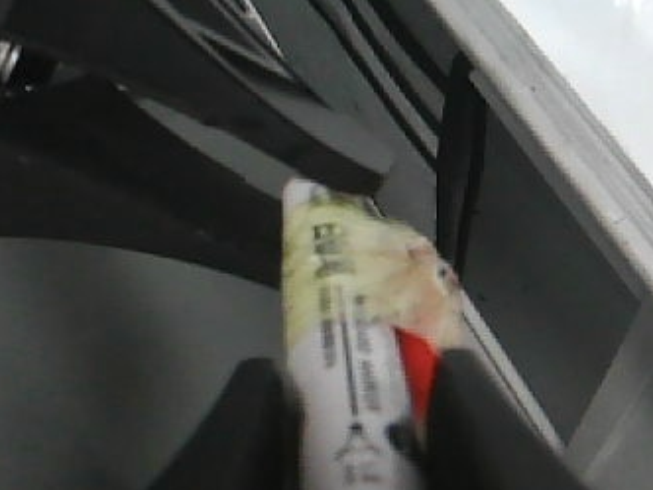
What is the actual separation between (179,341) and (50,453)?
19.5 cm

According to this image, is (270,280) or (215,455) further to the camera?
(270,280)

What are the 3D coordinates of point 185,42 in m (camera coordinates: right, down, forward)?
(-0.022, -0.032, 0.152)

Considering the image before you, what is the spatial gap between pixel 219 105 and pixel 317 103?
0.02 meters

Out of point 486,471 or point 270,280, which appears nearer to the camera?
point 486,471

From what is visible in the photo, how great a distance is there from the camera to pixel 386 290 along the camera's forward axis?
13.3 centimetres

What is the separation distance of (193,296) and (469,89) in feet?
2.74

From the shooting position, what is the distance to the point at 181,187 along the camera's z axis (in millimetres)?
165

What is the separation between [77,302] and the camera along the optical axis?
4.154ft

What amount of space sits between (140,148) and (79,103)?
1.4 cm

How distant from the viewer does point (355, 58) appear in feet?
2.01

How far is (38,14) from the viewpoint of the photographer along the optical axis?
15.4cm

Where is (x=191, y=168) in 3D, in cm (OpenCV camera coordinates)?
(-2.3, -1.3, 16.7)

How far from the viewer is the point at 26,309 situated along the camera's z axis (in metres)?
1.27

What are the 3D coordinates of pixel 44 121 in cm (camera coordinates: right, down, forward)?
(-4.8, -2.1, 16.4)

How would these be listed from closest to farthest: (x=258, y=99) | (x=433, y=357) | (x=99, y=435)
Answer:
(x=433, y=357), (x=258, y=99), (x=99, y=435)

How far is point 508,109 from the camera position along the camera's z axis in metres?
0.32

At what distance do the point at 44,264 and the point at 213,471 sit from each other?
125.7 centimetres

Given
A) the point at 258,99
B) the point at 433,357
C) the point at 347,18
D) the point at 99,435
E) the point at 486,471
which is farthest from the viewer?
the point at 99,435

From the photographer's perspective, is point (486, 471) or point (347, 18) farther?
point (347, 18)

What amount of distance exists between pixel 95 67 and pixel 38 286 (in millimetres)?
1175

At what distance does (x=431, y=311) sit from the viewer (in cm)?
13.4

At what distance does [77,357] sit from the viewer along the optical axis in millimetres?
1234
